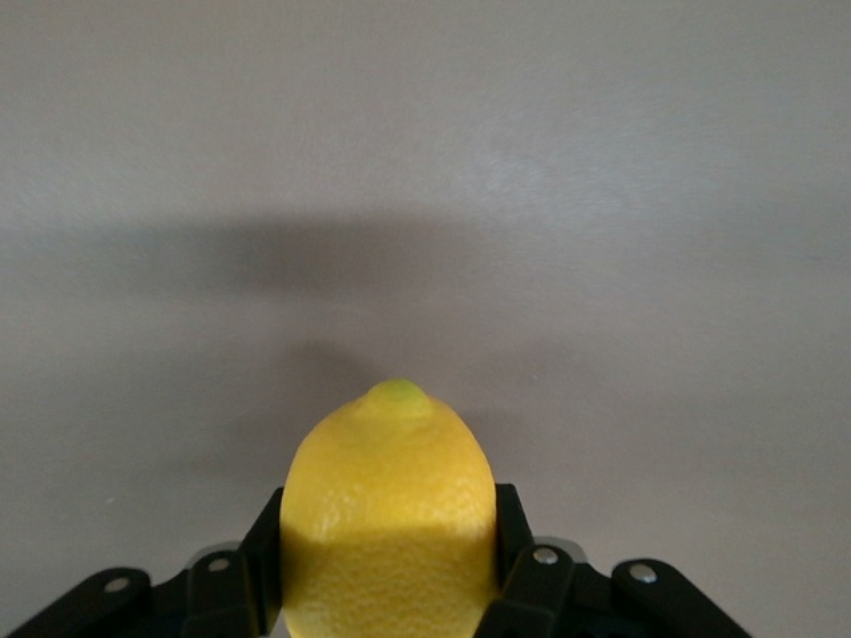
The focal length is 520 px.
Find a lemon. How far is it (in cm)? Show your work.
Position in the image: (388, 505)
Opposite edges: (281, 508), (495, 508)
Size in pixels = 495 - 281 = 214 px
Physical size: about 5.5 cm
Depth = focal length * physical size / size in pixels = 520 * 5.5 / 214 = 13.4 cm
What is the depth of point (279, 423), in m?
0.220
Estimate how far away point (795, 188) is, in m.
0.197
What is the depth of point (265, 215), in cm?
20.2
